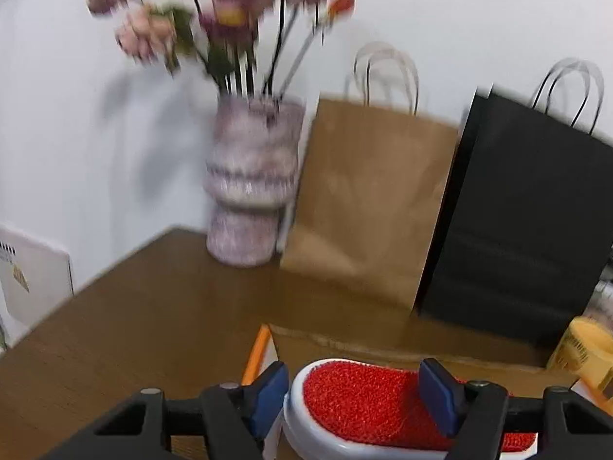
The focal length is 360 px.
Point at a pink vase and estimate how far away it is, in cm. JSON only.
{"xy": [254, 160], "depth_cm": 42.8}
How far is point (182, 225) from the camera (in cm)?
60.5
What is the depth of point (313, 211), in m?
0.519
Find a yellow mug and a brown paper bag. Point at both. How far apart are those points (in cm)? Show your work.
Yellow mug: at (589, 349), depth ≈ 37.4 cm
Brown paper bag: at (375, 174), depth ≈ 47.9 cm
Gap in the image plane ≈ 34.6 cm
Depth gap = 47.9 − 37.4 = 10.5 cm
Total distance = √(gap in the image plane² + depth gap²) = √(34.6² + 10.5²) = 36.2 cm
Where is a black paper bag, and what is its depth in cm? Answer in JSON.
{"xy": [537, 193], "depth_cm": 42.1}
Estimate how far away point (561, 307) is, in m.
0.475
